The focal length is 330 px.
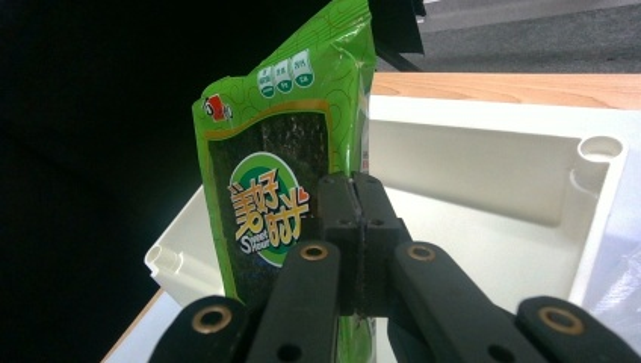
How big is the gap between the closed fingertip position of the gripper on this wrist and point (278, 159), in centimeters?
3.7

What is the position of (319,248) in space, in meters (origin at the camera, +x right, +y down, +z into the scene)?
(0.000, 0.015, 0.072)

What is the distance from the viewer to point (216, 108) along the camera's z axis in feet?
0.48

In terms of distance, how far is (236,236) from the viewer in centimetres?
16.1

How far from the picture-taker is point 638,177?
21.4 cm

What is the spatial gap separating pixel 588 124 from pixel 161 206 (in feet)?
3.61

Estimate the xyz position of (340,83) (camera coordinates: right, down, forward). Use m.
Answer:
(0.007, -0.032, 0.108)

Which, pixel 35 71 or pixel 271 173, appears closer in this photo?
pixel 271 173

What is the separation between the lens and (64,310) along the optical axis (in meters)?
0.94

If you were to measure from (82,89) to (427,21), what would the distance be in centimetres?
149.2

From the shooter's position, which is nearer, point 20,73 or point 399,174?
point 399,174

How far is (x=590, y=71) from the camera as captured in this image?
1028mm

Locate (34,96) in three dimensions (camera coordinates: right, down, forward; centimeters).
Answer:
(-70.8, -21.0, 80.7)

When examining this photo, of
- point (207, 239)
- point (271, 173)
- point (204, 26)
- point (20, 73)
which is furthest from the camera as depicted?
point (204, 26)

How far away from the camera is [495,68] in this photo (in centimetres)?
123.1

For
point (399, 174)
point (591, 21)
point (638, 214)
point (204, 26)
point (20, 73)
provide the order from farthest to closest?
1. point (591, 21)
2. point (204, 26)
3. point (20, 73)
4. point (399, 174)
5. point (638, 214)

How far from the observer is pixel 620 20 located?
42.76 inches

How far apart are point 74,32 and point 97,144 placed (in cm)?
28.9

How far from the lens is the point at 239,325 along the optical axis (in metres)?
0.05

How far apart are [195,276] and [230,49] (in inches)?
37.74

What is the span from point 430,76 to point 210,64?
2.778ft

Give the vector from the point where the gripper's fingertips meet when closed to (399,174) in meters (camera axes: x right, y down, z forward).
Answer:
(0.060, -0.012, 0.172)

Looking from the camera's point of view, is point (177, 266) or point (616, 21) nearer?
point (177, 266)

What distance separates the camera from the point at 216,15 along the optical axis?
102.8 centimetres

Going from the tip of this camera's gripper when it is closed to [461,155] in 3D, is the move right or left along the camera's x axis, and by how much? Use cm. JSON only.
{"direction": "right", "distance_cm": 8.8}

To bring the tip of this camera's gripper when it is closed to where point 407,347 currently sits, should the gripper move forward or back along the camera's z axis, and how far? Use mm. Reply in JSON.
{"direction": "back", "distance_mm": 44}

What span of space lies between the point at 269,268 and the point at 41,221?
3.362ft
